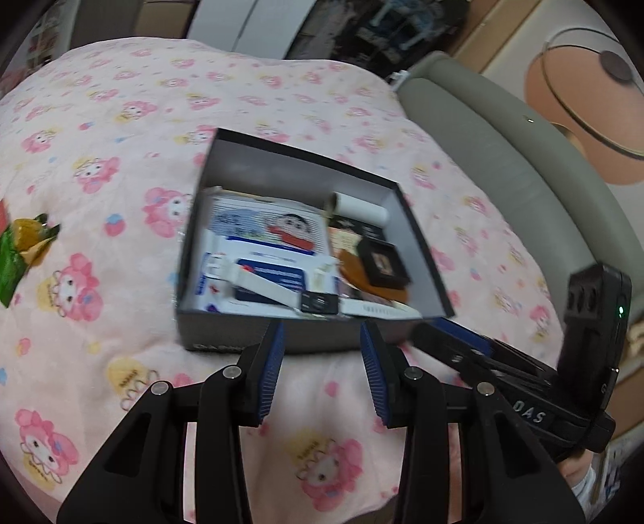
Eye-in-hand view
At what distance from the camera does the cartoon-printed pack at [262, 226] appear, in millimeters?
approx. 291 millimetres
Which is the more faraway one, the spot at pixel [336, 80] or the white-strapped watch at [318, 302]?
the spot at pixel [336, 80]
Determine whether the open dark box at [306, 161] or the grey padded headboard at [503, 169] is closer to the camera.
the open dark box
Are the camera and the spot at pixel [174, 163] separated by more than 100 millimetres?
yes
What's the 3D distance the open dark box at [306, 161] to the white-strapped watch at [318, 302], in millimeters?
approx. 201 millimetres
What's the distance from my viewpoint to the spot at pixel [244, 394], in millimeters?
approx. 70 millimetres
Distance from camera: which is greater, the spot at pixel [354, 393] or the spot at pixel [298, 319]?
the spot at pixel [354, 393]
Range to the spot at pixel [308, 361], in millimeters?
approx. 263 millimetres
